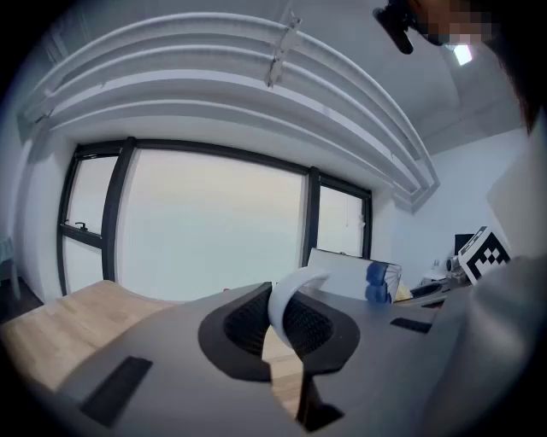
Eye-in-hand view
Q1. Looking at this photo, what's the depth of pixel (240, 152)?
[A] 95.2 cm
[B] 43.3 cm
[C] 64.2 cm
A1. [A] 95.2 cm

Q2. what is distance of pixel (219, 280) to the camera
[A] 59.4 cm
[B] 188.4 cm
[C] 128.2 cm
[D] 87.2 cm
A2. [D] 87.2 cm

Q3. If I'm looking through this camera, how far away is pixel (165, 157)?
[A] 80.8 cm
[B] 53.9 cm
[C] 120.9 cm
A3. [A] 80.8 cm

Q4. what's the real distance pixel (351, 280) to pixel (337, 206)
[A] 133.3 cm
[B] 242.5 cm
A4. [A] 133.3 cm

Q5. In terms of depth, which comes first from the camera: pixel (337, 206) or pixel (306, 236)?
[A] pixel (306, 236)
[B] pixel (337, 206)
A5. [A] pixel (306, 236)

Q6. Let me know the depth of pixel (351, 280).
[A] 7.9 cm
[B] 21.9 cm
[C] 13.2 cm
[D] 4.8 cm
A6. [A] 7.9 cm

